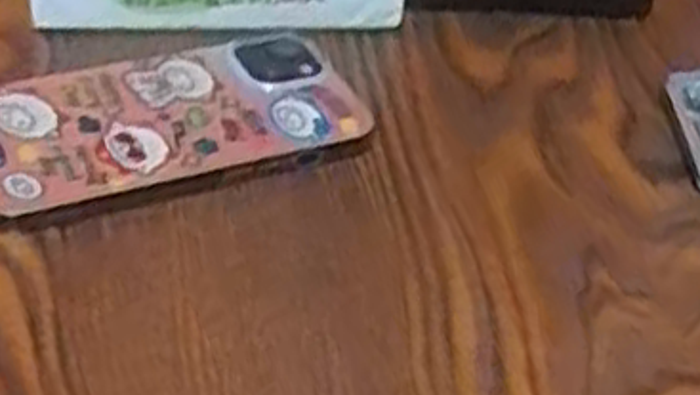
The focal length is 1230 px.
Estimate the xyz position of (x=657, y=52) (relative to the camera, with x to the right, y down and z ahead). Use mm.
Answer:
(124, -59, 504)

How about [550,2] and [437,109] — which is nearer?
[437,109]

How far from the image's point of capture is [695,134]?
457 mm

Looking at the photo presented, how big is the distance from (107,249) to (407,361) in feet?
0.324

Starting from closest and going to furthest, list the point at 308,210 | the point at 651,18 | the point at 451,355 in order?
the point at 451,355 < the point at 308,210 < the point at 651,18

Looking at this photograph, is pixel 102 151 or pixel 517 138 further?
pixel 517 138

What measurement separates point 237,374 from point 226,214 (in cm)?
6.7

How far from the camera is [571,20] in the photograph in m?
0.518

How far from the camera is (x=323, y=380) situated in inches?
13.90

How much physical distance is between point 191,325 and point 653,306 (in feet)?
0.484

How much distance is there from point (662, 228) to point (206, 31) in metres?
0.180

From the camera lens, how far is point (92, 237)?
384mm

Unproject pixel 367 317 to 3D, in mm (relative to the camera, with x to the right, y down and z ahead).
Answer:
(5, 37, 374)

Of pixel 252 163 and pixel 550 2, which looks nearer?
pixel 252 163

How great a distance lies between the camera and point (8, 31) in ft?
1.526

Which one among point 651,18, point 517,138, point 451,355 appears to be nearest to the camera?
point 451,355

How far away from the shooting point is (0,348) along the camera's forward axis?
345 millimetres

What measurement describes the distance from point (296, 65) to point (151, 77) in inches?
2.01

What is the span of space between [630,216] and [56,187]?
194 mm

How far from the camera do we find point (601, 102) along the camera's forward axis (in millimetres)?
476

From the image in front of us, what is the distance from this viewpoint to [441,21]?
497mm

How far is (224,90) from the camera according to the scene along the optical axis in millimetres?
432

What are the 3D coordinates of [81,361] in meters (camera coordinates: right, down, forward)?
(-0.076, 0.046, 0.345)
